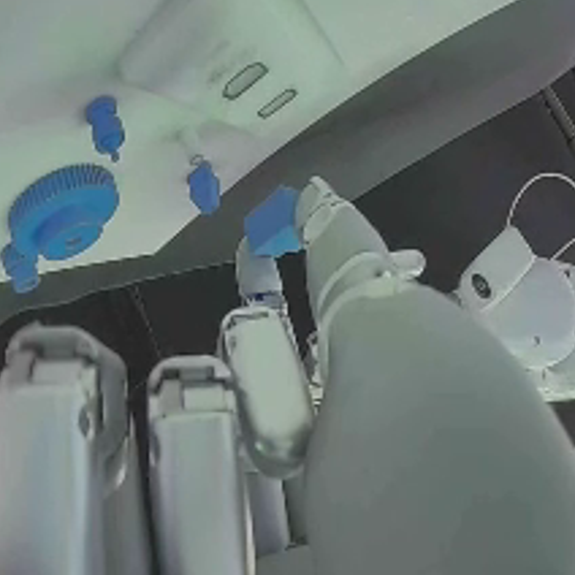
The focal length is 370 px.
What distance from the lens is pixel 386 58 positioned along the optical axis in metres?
0.219

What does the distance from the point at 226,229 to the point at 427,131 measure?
0.939 ft

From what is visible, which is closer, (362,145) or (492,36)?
(492,36)

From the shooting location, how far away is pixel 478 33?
237 millimetres

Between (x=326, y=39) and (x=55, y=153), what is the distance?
0.452 feet

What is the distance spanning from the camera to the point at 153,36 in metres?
0.122

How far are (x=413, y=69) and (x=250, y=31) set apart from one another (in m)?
0.170

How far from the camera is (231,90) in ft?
0.574

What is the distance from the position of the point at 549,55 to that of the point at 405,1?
0.335 metres

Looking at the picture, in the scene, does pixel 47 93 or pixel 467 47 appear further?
pixel 467 47

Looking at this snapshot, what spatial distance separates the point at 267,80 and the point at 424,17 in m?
0.098

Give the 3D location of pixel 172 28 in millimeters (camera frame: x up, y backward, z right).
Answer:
(75, -121, -44)

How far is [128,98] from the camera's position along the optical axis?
15.2cm

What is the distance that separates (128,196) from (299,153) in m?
0.156

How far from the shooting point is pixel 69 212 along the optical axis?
0.569 ft

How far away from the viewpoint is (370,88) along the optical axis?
26.3cm

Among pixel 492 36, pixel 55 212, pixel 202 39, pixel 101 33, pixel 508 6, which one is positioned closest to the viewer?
pixel 101 33

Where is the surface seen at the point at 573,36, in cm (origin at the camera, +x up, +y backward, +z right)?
(25.0, -30.7, 32.2)

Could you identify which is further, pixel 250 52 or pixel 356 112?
pixel 356 112

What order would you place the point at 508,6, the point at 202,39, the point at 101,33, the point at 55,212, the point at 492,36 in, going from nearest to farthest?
the point at 101,33 < the point at 202,39 < the point at 55,212 < the point at 508,6 < the point at 492,36

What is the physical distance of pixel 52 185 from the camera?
162mm

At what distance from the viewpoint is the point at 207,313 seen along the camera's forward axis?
1.001m

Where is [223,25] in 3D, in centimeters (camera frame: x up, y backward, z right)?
(8.3, -13.2, -2.7)
